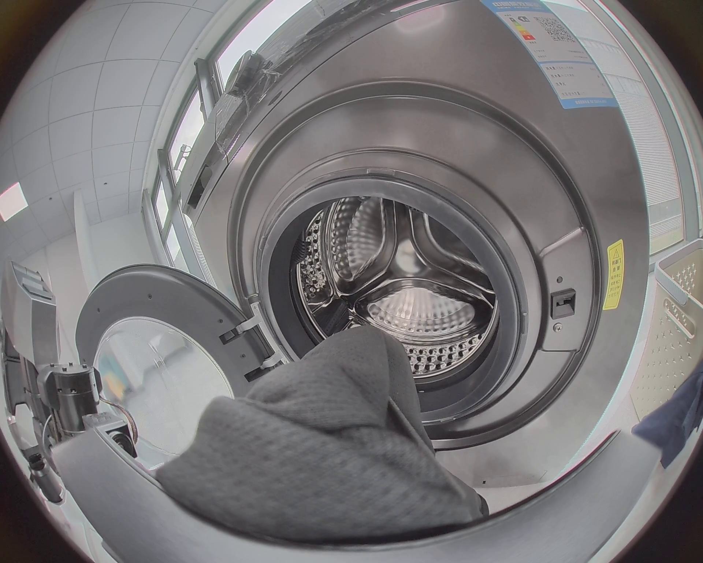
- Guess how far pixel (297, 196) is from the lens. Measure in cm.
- about 17.4 cm
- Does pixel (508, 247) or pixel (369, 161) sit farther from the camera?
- pixel (369, 161)
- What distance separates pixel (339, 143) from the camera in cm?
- about 14.0 cm
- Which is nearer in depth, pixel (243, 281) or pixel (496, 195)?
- pixel (496, 195)
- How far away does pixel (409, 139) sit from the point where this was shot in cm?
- about 11.6 cm
